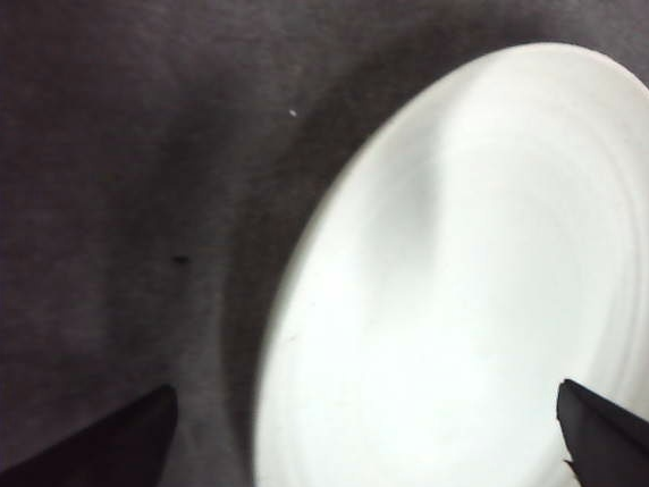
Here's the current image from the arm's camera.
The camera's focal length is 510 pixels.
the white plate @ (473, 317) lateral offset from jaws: Right 36 mm.
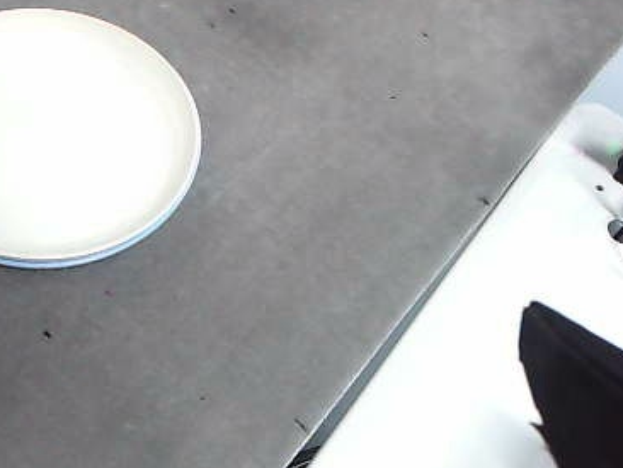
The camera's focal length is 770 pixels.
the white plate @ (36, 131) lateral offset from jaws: Left 139 mm.
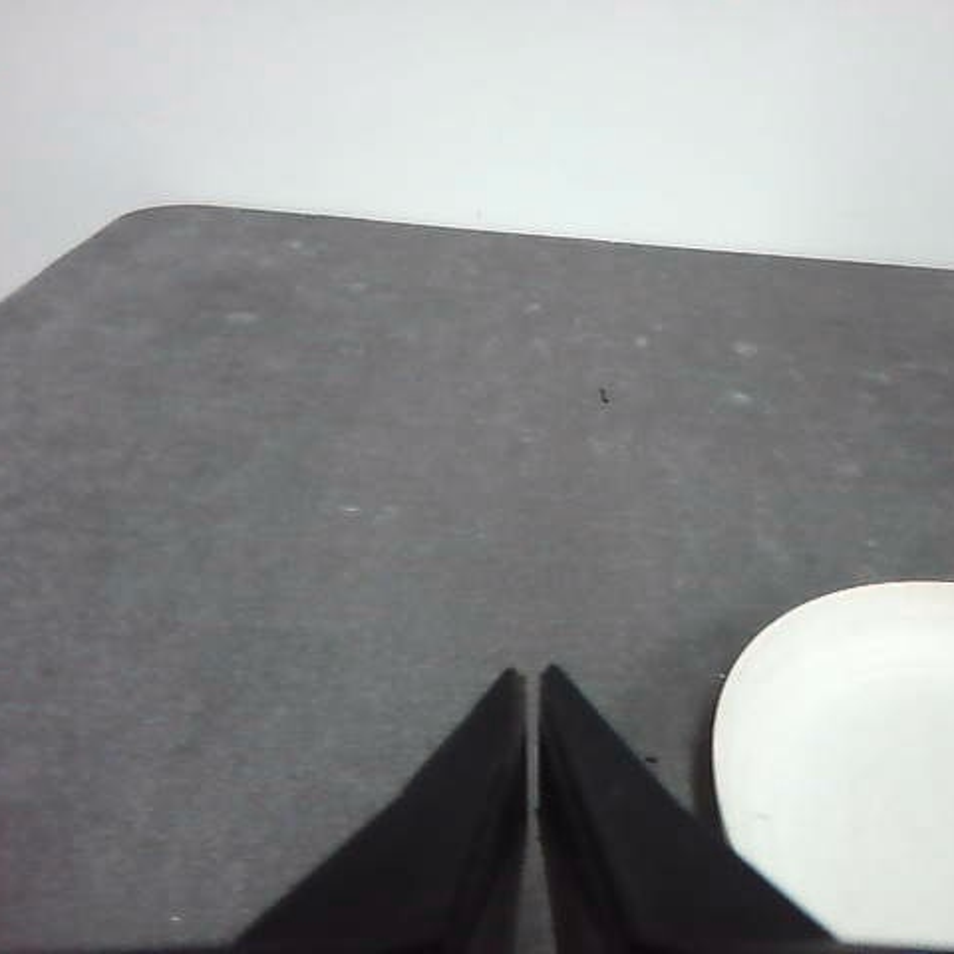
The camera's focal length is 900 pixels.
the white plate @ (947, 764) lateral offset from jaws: Right 128 mm.
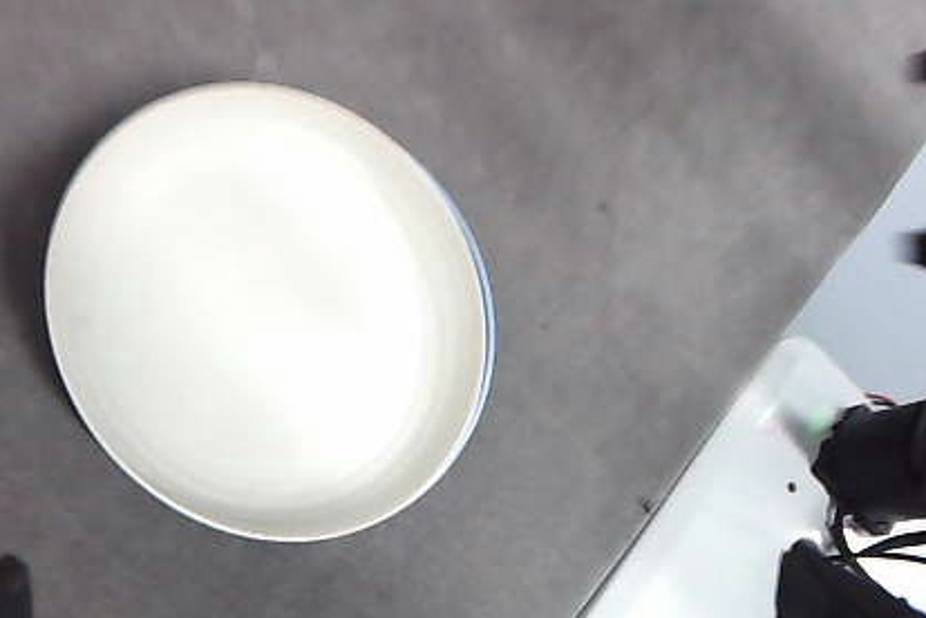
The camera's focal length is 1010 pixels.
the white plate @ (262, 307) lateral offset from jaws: Left 68 mm.
